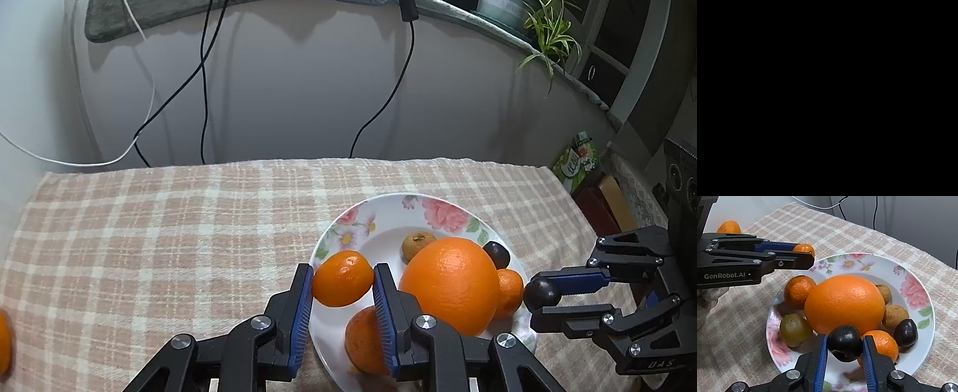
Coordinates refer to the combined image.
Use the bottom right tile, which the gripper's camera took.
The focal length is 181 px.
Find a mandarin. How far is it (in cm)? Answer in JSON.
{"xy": [799, 291], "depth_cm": 18.3}
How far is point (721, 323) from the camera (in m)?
0.23
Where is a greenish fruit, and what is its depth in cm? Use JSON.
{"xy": [795, 329], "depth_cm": 16.5}
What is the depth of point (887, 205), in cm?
43.6
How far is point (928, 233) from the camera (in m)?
0.40
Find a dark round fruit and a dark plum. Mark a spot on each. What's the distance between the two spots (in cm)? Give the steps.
Dark round fruit: pixel (845, 346), depth ≈ 10.9 cm
Dark plum: pixel (906, 332), depth ≈ 14.8 cm
Gap across the image ≈ 5.4 cm
Depth gap = 14.8 − 10.9 = 3.9 cm
Straight-line distance = √(gap across the image² + depth gap²) = √(5.4² + 3.9²) = 6.7 cm
